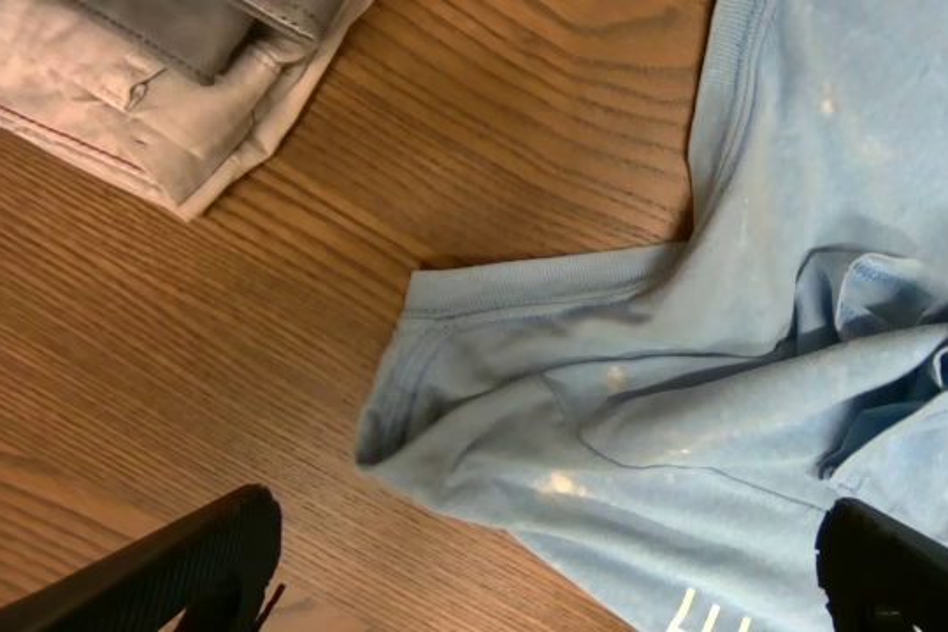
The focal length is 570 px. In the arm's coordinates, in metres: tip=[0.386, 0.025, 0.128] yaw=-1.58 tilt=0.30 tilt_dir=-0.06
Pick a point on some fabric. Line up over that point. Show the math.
Fabric: at (639, 402)
Spot straight below the gripper: (544, 352)
Error right in the picture: about 0.037 m
Error up in the picture: about -0.018 m
Picture right, in the arm's axes = (cos(yaw), sin(yaw)) = (cos(-1.58), sin(-1.58)) = (-0.009, -1.000)
Picture up, in the arm's axes = (-sin(yaw), cos(yaw)) = (1.000, -0.009)
Move = error right * picture right + error up * picture up = 0.037 * (-0.009, -1.000) + (-0.018) * (1.000, -0.009) = (-0.018, -0.037) m
Target = tip + move = (0.386, 0.025) + (-0.018, -0.037) = (0.368, -0.012) m
Distance to move = sqrt((-0.018)^2 + (-0.037)^2) = 0.041 m
Lined up to begin with (within 0.02 m)? 0.041 >= 0.02, so no
